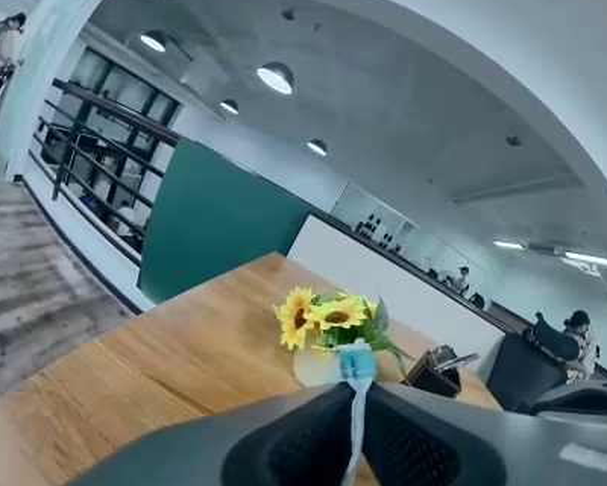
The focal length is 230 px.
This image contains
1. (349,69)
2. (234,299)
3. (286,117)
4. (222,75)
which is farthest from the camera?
(286,117)

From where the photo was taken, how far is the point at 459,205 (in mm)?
4737

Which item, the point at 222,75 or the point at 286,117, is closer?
the point at 222,75

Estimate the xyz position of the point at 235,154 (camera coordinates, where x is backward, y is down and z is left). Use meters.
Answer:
(-6.120, -2.366, 1.848)

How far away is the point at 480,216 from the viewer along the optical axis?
4.593m

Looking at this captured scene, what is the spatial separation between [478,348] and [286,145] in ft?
19.777

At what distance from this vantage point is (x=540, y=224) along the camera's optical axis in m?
3.078

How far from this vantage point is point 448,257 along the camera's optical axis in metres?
4.913

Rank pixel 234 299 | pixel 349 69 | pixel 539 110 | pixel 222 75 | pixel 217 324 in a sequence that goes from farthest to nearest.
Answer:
pixel 222 75 → pixel 349 69 → pixel 539 110 → pixel 234 299 → pixel 217 324

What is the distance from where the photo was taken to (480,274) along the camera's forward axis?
460.7cm

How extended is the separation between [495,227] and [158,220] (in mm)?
6405

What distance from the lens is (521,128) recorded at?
1.980 meters

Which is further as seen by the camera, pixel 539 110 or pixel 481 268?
pixel 481 268

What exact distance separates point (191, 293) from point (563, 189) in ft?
14.297

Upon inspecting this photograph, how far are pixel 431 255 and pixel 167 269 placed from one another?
549.9 centimetres

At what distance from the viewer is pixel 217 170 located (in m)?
0.997

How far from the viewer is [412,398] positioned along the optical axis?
0.236 ft

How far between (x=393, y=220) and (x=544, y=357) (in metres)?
5.018

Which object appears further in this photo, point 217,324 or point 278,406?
point 217,324

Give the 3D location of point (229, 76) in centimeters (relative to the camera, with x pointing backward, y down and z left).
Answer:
(-460.3, -363.0, 175.1)

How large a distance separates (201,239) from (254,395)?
2.918ft

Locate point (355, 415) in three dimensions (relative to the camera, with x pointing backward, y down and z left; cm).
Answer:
(-8.7, 8.0, -2.1)

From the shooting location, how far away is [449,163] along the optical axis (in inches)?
155.49
